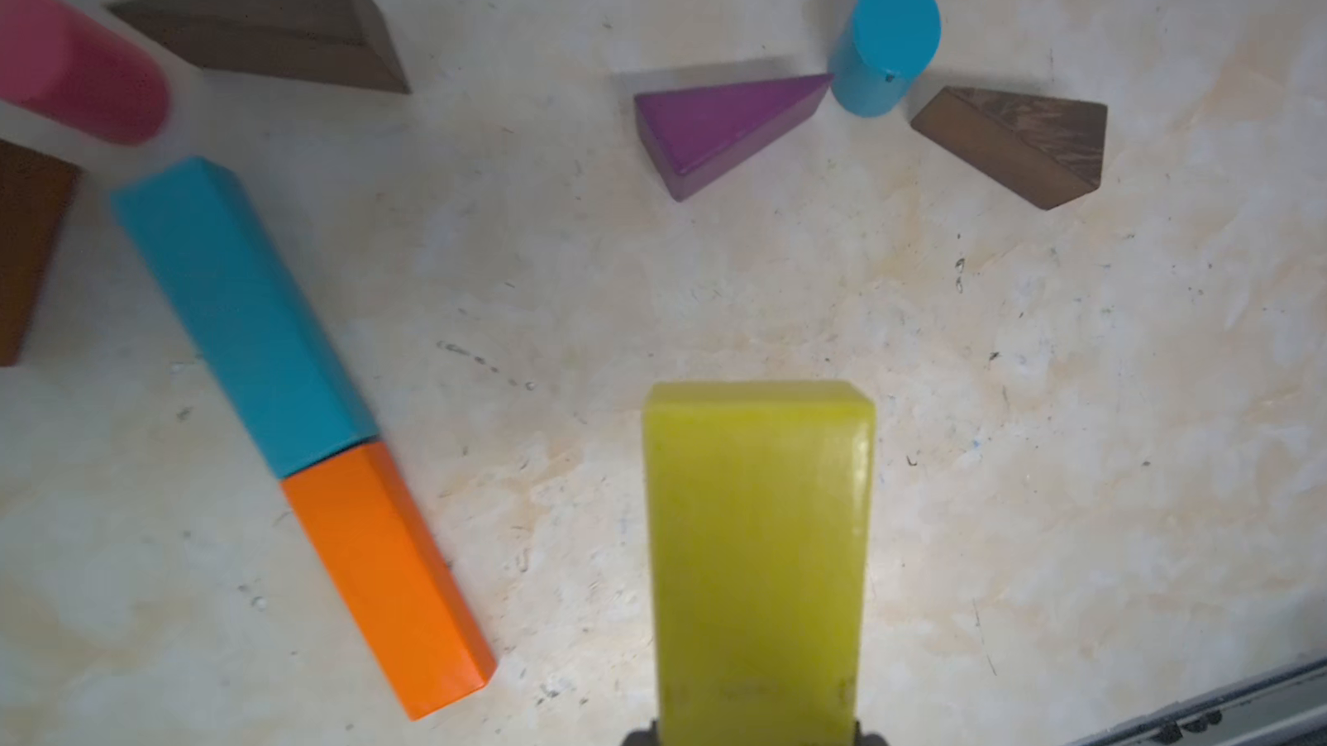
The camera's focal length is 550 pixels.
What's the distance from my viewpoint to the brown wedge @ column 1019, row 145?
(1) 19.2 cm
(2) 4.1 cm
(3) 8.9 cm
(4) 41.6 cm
(1)
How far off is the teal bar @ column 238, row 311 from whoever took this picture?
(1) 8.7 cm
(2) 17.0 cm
(2)
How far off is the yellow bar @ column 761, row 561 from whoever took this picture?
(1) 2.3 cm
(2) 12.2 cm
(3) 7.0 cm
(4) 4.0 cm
(3)
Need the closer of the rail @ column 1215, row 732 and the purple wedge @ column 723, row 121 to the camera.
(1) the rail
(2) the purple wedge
(2)
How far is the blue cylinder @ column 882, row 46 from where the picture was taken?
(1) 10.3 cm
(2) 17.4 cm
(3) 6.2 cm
(2)
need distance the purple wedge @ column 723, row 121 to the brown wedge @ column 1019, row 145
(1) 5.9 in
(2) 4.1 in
(2)
